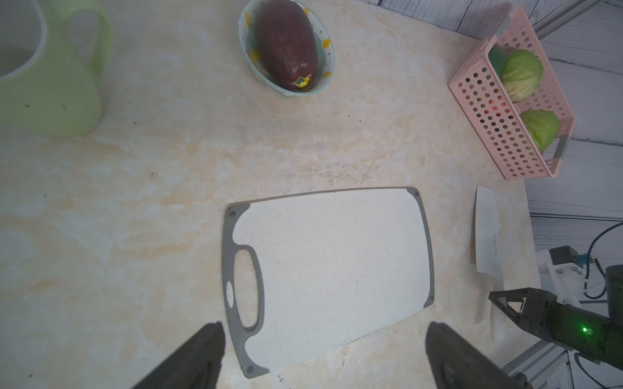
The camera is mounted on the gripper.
How far ahead of the fingertips is the dark purple eggplant seen at column 286, row 38, measured along the gripper's pointing direction? Give it in centimetres.
Approx. 23.6 centimeters.
How far ahead of the fingertips is the patterned bowl seen at column 247, row 23, measured along the gripper's pointing direction? Give it in centimetres.
Approx. 25.8 centimeters.
How far ahead of the fingertips is the pale green mug seen at column 59, row 108, measured along the gripper's pointing direction? Give it in centimetres.
Approx. 12.5 centimeters.
